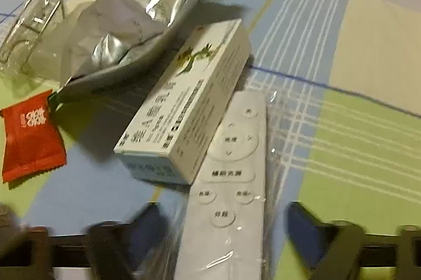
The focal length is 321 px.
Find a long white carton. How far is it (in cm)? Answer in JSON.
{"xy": [186, 109], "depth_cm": 17.2}
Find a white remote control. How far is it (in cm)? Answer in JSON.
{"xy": [229, 185], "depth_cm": 16.3}
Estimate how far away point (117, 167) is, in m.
0.19
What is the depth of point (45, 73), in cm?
23.4
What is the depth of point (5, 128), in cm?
18.7
